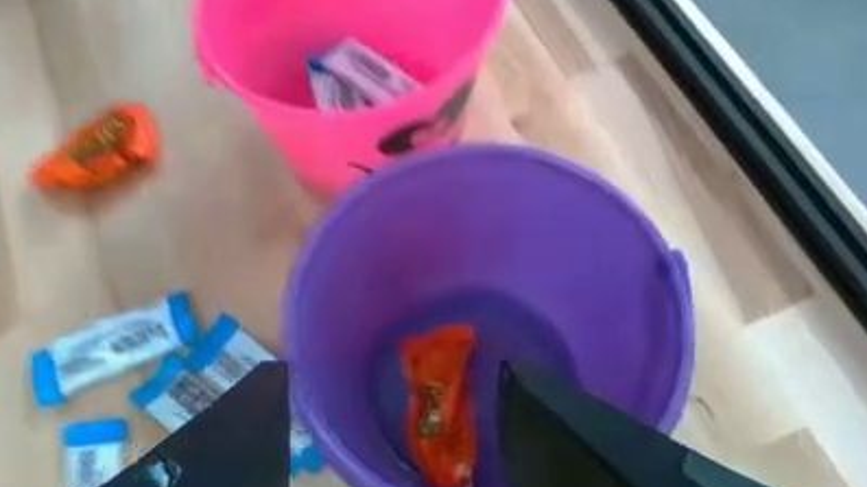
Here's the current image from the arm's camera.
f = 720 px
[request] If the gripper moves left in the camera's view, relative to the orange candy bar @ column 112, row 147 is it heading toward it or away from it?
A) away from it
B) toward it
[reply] B
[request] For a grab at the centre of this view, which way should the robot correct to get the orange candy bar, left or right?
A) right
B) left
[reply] B
